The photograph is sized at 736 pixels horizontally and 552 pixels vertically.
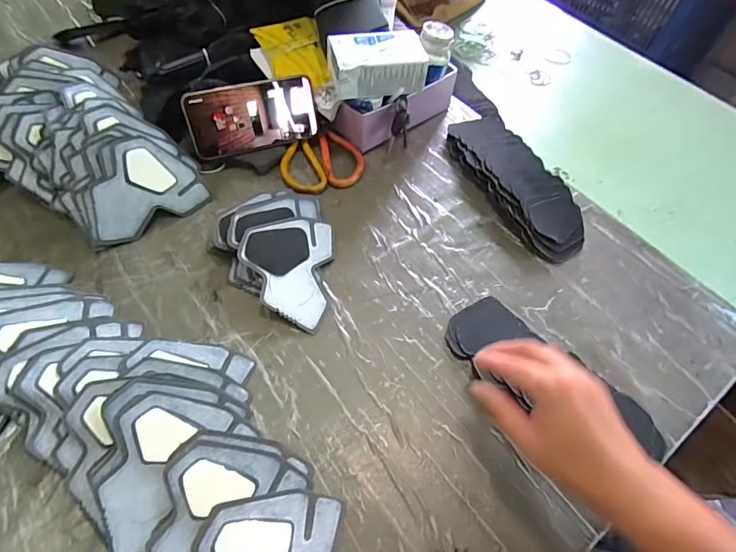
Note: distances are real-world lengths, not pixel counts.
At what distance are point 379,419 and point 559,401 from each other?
0.161m

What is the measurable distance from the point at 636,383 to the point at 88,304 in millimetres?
544

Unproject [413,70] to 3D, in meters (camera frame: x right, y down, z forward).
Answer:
(0.053, -0.239, 0.504)

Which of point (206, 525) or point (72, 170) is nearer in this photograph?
point (206, 525)

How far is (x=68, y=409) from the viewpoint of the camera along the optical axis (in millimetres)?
360

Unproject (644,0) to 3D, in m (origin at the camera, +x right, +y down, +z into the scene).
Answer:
(0.800, -0.796, 1.252)

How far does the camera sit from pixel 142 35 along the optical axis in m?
0.611

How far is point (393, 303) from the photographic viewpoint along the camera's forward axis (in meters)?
0.460

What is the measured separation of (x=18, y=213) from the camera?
50.9 centimetres

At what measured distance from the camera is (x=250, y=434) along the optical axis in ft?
1.231

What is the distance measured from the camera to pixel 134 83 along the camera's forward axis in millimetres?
641

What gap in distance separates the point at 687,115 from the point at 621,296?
463mm

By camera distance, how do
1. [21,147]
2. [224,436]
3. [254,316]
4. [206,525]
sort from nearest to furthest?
[206,525]
[224,436]
[254,316]
[21,147]

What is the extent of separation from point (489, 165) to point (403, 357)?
26.4cm

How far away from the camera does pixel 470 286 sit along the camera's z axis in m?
0.475

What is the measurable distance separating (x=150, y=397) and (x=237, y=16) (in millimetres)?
557

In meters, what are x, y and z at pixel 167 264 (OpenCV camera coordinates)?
(-0.221, -0.013, 0.476)

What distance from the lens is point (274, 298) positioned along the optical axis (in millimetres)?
438

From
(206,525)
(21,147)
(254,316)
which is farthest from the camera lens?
(21,147)

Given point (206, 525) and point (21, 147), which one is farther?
point (21, 147)

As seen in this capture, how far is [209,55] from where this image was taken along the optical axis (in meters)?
0.579

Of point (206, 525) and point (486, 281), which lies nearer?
point (206, 525)

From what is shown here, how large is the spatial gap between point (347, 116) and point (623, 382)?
1.419 feet
